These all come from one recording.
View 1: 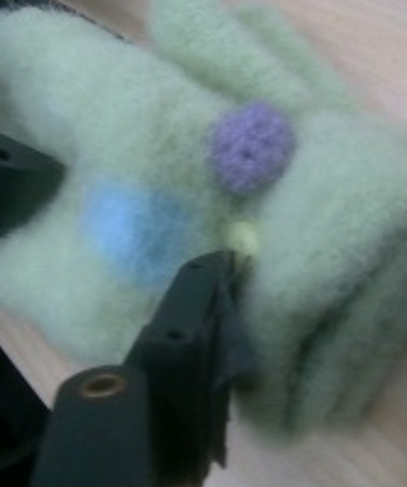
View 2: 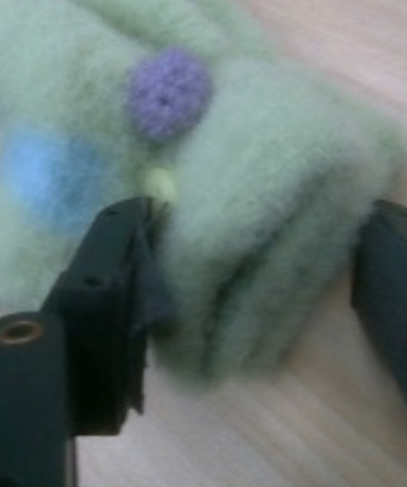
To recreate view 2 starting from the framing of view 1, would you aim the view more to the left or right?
Right.
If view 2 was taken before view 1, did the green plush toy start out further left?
Yes.
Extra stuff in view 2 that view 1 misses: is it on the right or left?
Right.
